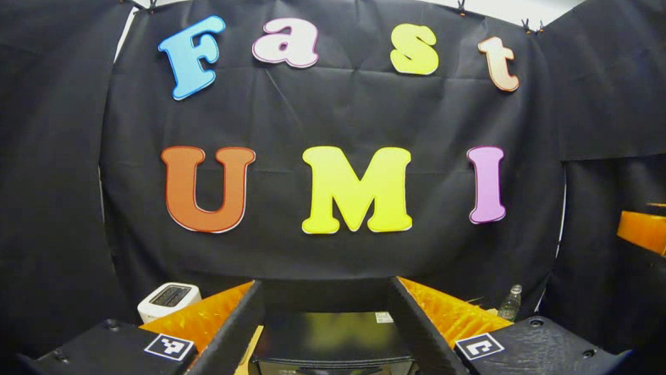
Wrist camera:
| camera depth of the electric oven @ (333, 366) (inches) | 13.9 |
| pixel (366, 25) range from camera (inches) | 30.7 |
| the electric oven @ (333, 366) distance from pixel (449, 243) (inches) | 22.8 |
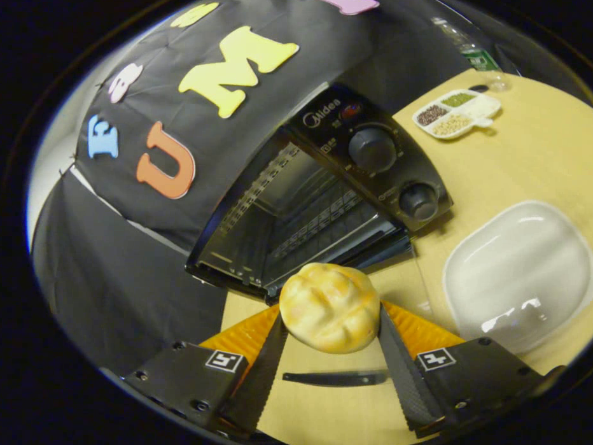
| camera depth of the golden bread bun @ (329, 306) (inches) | 4.3 |
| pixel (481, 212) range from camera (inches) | 6.5 |
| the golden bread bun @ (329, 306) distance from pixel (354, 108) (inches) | 5.8 |
